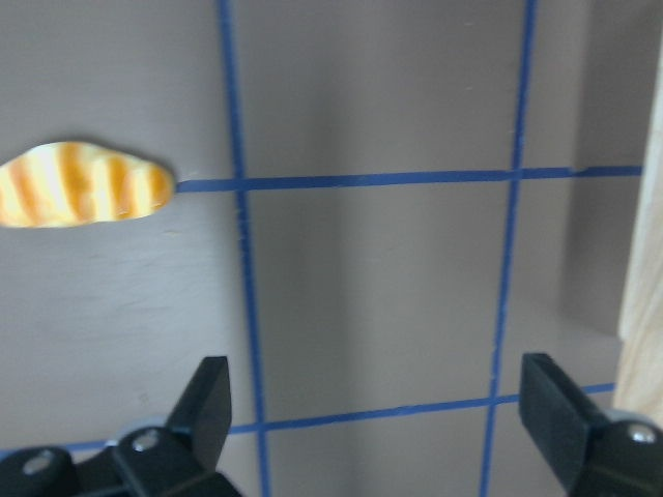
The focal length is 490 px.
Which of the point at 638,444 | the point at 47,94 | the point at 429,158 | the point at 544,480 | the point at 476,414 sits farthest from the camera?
the point at 544,480

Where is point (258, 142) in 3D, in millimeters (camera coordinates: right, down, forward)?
(-64, -82, 380)

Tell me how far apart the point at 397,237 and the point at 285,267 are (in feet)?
0.332

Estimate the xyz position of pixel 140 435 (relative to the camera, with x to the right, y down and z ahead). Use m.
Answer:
(-0.040, 0.038, 0.098)

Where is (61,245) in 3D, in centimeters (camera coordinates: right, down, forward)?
(-21.8, -0.1, 37.9)

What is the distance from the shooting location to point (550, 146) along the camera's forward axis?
1.394 feet

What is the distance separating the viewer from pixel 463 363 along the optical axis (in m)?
0.484

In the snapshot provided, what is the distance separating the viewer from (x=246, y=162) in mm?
383

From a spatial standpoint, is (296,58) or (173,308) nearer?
(296,58)

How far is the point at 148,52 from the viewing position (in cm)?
34.6

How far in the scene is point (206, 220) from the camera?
0.392 meters

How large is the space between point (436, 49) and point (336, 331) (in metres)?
0.256

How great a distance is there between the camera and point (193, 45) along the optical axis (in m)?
0.350

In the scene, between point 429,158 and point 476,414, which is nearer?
point 429,158

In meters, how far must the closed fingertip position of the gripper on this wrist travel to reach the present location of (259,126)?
0.265

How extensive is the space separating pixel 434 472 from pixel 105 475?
49.3 centimetres

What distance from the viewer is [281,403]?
46.1 centimetres

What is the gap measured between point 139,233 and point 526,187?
33.3 cm

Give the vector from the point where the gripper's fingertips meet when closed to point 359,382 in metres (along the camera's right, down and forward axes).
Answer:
(0.008, 0.093, 0.310)

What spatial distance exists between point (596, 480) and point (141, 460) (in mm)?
81

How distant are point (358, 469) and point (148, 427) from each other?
1.476ft

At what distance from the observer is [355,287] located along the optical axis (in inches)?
17.15

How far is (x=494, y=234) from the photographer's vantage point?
0.443m

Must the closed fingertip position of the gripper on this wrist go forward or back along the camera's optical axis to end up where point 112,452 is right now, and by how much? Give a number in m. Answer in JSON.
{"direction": "back", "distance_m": 0.064}

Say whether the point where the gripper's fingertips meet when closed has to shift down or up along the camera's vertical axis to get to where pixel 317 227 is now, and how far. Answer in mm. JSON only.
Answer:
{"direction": "up", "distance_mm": 55}

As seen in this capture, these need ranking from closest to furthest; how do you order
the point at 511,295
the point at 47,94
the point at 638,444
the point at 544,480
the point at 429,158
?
1. the point at 638,444
2. the point at 47,94
3. the point at 429,158
4. the point at 511,295
5. the point at 544,480

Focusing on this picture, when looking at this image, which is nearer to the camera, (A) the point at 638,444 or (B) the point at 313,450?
(A) the point at 638,444
